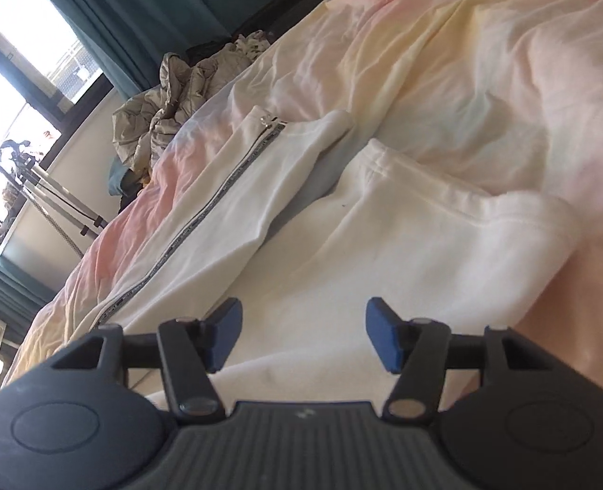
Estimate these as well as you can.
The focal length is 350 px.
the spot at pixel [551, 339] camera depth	0.15 m
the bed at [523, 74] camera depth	0.24 m
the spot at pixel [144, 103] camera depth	1.31 m
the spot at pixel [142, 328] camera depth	0.36 m
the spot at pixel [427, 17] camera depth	0.41 m
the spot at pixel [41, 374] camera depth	0.06 m
